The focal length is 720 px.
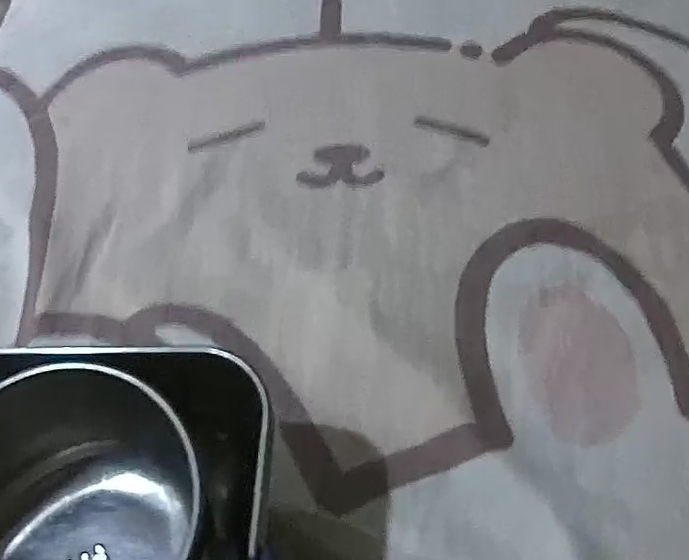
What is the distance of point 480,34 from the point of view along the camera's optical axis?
0.370 metres

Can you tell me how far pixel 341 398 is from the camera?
242mm

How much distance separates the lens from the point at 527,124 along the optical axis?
12.75 inches

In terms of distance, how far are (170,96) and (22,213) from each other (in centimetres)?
9.6

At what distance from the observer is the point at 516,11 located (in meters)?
0.384

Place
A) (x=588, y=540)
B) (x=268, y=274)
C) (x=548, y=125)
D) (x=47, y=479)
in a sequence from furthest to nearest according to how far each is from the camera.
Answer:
(x=548, y=125)
(x=268, y=274)
(x=588, y=540)
(x=47, y=479)

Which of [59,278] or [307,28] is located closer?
[59,278]

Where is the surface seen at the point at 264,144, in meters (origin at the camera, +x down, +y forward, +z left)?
(-0.062, 0.322, 0.035)

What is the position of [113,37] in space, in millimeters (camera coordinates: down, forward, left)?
(-147, 390, 130)

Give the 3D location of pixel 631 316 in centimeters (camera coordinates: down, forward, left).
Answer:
(1.1, 25.8, -11.0)

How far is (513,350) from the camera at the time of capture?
251mm

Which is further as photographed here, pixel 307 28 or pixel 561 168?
pixel 307 28

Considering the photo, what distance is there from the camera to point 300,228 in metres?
0.290

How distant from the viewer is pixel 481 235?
0.284 meters

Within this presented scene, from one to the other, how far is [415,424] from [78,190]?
0.187m

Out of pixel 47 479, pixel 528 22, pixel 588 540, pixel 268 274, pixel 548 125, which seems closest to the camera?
pixel 47 479

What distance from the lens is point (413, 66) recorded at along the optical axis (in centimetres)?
35.3

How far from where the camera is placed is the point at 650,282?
0.267 meters

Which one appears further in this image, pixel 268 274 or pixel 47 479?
pixel 268 274

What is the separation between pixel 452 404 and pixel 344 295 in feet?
0.194

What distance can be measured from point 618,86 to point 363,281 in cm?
18.3

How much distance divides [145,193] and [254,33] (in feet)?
0.418

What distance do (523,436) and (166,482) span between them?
4.69 inches
